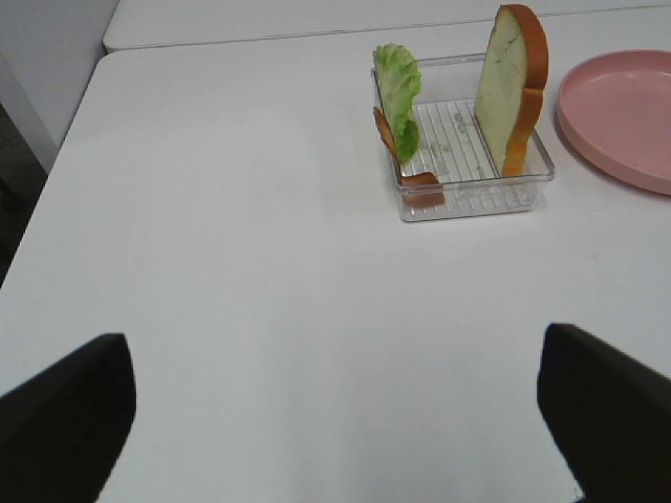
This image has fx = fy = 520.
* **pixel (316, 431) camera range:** 35.1 centimeters
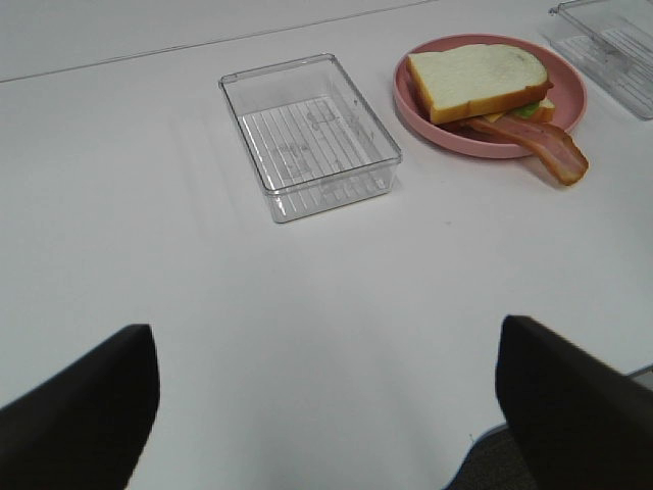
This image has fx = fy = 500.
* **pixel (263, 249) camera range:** 45.2 centimeters
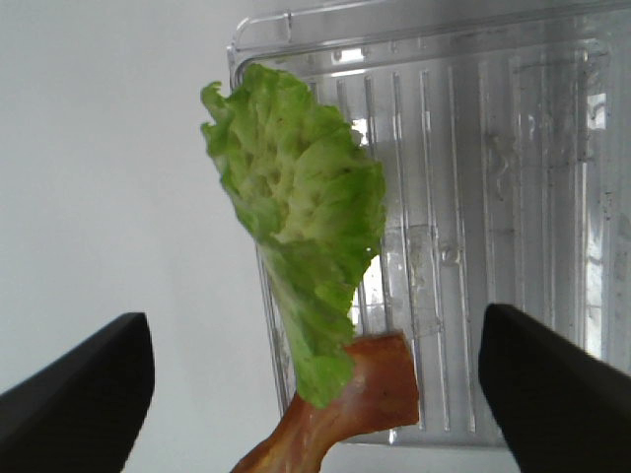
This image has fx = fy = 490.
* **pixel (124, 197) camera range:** 22.5 centimeters
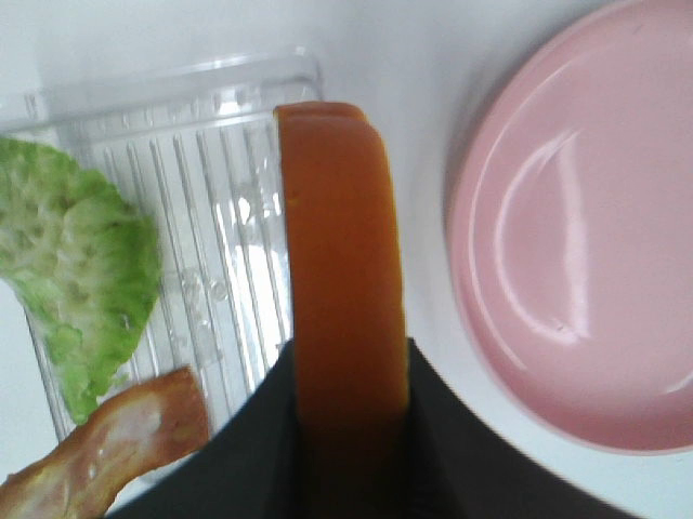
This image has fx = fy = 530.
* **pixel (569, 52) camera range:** 24.1 centimeters
